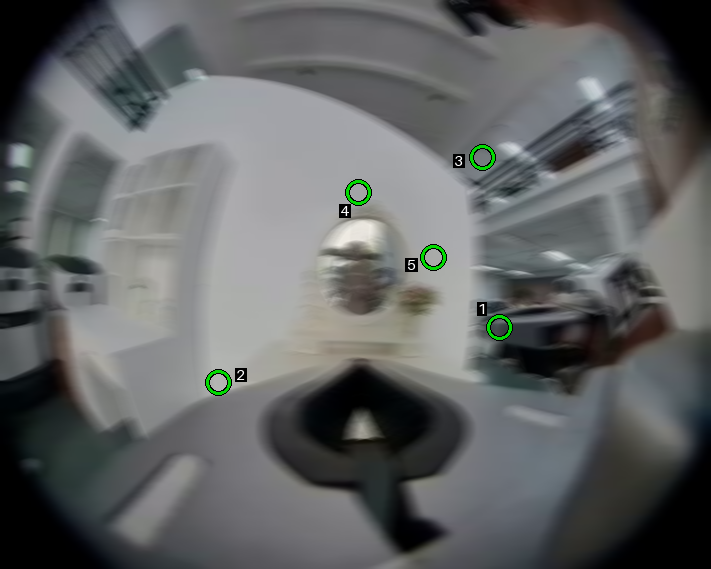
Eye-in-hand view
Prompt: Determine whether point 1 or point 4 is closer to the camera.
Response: point 1

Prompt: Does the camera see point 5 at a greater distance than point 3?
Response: nope

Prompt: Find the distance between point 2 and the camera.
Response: 29.8 inches

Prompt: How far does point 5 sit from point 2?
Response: 63.1 inches

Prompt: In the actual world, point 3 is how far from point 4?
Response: 173.7 inches

